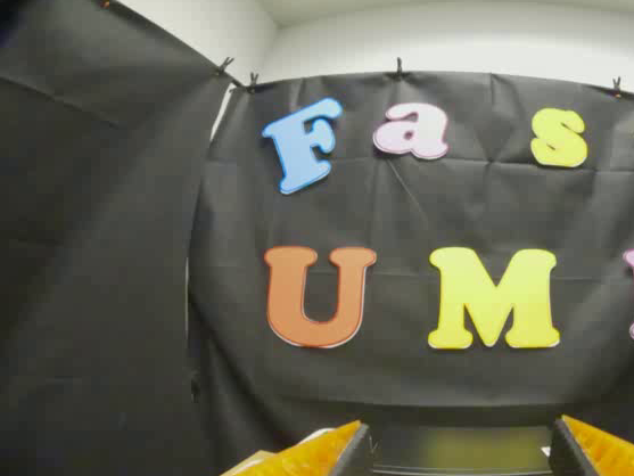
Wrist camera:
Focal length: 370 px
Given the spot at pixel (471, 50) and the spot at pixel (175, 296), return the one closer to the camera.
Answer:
the spot at pixel (175, 296)
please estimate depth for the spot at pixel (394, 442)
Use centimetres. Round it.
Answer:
53 cm
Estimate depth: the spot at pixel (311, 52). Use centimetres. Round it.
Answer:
158 cm
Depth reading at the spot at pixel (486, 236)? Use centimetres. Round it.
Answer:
93 cm
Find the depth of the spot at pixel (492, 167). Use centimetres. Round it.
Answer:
99 cm
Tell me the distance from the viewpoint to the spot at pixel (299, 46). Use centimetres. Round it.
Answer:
165 cm
